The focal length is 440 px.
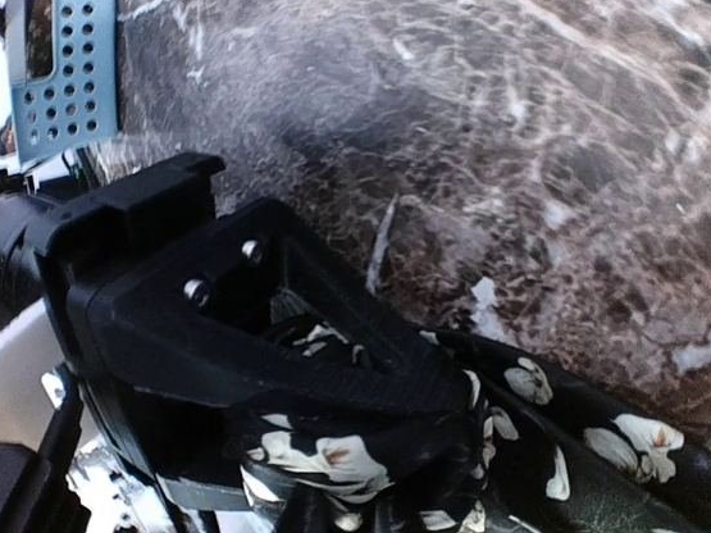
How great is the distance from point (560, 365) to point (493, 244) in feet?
0.095

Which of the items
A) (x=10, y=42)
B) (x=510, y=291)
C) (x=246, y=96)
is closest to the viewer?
(x=510, y=291)

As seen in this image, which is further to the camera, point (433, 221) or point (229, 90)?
point (229, 90)

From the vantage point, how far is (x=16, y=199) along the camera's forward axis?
14.8 cm

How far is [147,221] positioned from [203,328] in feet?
0.112

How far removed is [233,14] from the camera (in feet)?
0.456

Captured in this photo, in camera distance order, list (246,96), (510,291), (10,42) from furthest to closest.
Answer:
(10,42) → (246,96) → (510,291)

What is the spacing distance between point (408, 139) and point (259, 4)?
78 millimetres

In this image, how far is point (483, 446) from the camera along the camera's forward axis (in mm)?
96

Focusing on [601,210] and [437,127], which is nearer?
[601,210]

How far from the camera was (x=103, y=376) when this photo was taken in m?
0.090

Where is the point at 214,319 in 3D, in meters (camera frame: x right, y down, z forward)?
(-0.032, 0.012, 0.097)

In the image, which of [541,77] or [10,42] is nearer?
[541,77]

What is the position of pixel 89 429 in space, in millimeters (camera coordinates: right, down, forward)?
(-80, 49, 109)

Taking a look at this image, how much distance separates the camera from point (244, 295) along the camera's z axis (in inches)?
4.19

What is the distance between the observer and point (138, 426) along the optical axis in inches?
3.97

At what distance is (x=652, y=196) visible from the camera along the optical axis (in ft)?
0.198

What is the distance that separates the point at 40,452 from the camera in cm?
7.7

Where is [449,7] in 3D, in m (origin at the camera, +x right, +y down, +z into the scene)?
(0.019, -0.054, 0.079)

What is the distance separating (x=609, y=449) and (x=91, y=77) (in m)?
0.354

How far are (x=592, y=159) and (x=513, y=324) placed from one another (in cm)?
3.9

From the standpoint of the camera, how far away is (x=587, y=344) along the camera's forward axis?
7.7 cm

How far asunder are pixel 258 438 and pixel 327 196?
73mm
